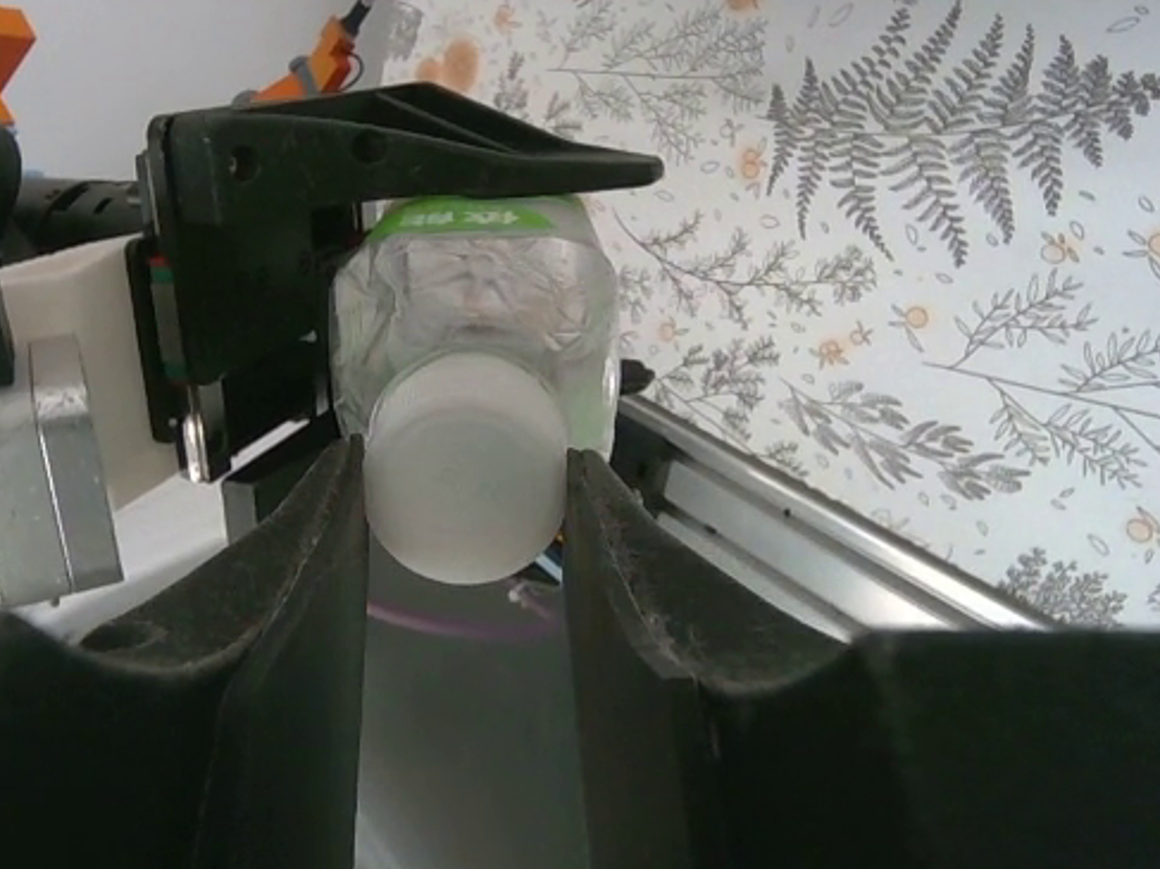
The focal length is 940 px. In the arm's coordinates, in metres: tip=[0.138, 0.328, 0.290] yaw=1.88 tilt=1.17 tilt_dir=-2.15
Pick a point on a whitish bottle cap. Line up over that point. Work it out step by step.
Whitish bottle cap: at (463, 479)
Spot straight below the gripper: (472, 464)
Gap right in the picture ≈ 0.002 m
Gap up in the picture ≈ -0.001 m
Picture right, in the arm's axes = (cos(yaw), sin(yaw)) = (cos(1.88), sin(1.88)) = (-0.304, 0.953)
Picture up, in the arm's axes = (-sin(yaw), cos(yaw)) = (-0.953, -0.304)
Move = gap right × picture right + gap up × picture up = 0.002 × (-0.304, 0.953) + (-0.001) × (-0.953, -0.304) = (0.000, 0.002) m
New position = tip + move = (0.138, 0.328) + (0.000, 0.002) = (0.138, 0.330) m
Distance to move = √(0.000² + 0.002²) = 0.002 m
Already lined up (within 0.02 m)? 0.002 < 0.02, so yes
